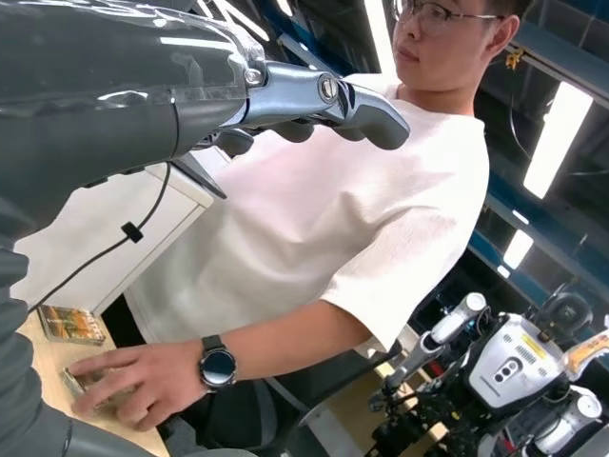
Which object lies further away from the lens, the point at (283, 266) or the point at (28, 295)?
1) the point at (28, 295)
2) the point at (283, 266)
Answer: 2) the point at (283, 266)
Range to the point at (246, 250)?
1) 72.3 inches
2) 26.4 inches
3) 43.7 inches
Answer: 2) 26.4 inches
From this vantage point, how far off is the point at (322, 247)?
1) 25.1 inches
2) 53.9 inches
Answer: 1) 25.1 inches
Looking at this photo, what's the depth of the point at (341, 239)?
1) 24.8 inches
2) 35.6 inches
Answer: 1) 24.8 inches
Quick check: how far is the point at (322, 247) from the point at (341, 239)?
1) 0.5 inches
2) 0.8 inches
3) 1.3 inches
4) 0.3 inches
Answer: 3) 1.3 inches
